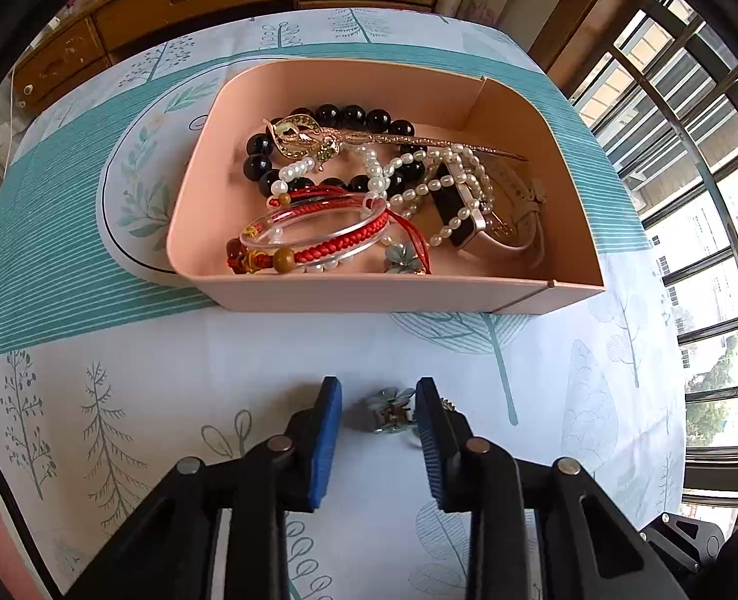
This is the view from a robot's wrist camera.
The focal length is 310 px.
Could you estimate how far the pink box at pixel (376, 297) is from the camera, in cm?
approximately 11.5 cm
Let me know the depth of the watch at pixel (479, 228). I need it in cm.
approximately 12.9 cm
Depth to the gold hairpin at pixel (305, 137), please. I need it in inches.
approximately 5.6 in
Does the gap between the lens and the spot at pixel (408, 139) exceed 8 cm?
yes
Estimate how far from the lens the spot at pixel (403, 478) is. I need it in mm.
approximately 121 mm
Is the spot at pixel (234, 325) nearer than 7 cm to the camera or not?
no
